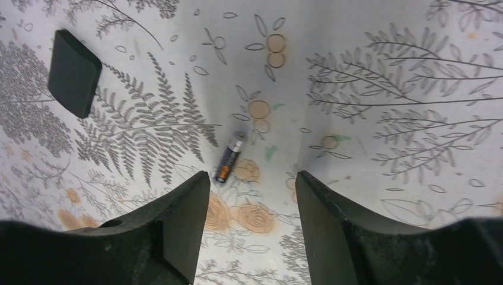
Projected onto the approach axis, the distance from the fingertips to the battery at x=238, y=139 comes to 0.9 in.
